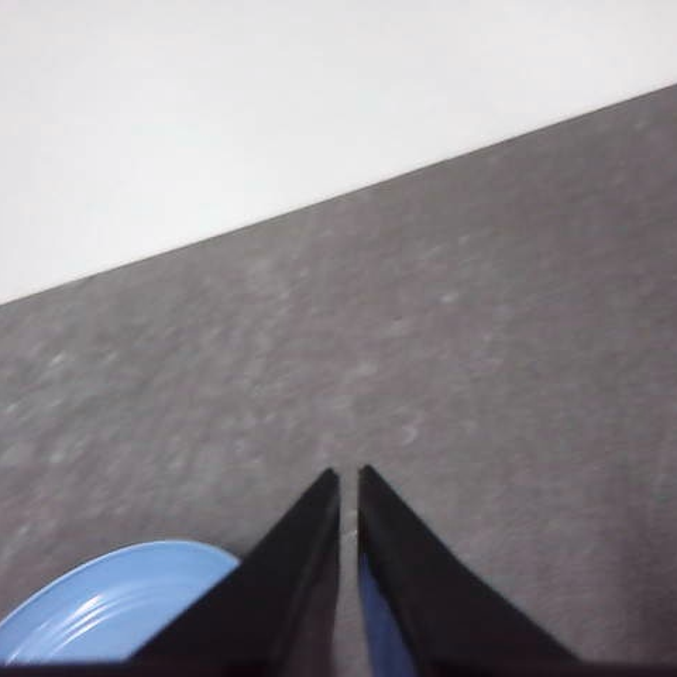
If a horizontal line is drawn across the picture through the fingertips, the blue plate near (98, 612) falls below it.
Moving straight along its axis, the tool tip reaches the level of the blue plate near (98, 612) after 16.0 centimeters.
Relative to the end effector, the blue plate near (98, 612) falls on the left.
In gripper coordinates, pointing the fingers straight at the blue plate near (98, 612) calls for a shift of 13.2 centimeters to the left and 18.8 centimeters down.
